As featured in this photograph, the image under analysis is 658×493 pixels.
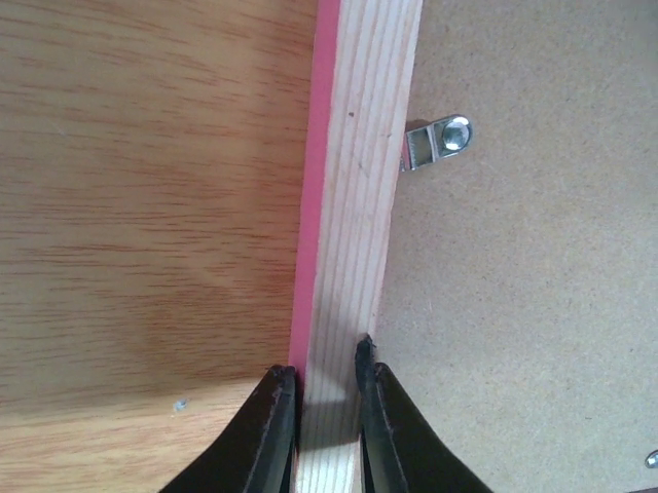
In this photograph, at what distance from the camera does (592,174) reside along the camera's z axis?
0.361 feet

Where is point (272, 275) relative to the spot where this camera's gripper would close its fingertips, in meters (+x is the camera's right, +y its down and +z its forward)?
(-0.013, -0.026, 0.001)

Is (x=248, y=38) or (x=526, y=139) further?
(x=526, y=139)

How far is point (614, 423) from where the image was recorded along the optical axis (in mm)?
144

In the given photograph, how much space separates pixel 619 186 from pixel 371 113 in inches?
3.38

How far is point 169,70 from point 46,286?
0.052 meters

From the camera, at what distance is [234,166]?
0.087m

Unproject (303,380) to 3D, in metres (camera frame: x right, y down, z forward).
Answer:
(-0.005, 0.029, 0.086)

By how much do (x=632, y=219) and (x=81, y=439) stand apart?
0.162 metres

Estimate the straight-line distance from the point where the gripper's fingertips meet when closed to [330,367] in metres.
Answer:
0.012

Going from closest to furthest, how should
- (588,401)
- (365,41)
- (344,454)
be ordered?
(365,41) → (344,454) → (588,401)

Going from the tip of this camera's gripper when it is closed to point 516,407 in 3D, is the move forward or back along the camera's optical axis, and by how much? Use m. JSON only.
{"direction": "forward", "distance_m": 0.035}

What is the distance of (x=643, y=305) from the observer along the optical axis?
5.14 inches

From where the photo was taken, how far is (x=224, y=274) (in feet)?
0.307

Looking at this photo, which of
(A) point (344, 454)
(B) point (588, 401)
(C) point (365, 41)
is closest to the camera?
(C) point (365, 41)

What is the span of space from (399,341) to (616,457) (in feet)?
0.370

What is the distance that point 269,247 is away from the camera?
9.4 cm

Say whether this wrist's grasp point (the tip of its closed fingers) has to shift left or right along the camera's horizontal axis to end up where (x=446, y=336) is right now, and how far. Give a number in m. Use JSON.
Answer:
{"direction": "right", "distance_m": 0.034}

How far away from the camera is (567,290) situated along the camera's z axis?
12.1 cm

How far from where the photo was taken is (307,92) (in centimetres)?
8.6

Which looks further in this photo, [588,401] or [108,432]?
[588,401]

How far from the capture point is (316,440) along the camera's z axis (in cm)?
9.0

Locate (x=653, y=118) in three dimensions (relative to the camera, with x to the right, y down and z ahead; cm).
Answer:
(9.0, -3.4, 10.9)

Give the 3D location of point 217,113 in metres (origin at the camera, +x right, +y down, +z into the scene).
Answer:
(-0.022, -0.027, 0.083)

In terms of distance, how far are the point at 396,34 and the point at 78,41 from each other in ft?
0.191

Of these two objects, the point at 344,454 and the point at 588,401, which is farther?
the point at 588,401

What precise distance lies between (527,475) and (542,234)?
0.090 meters
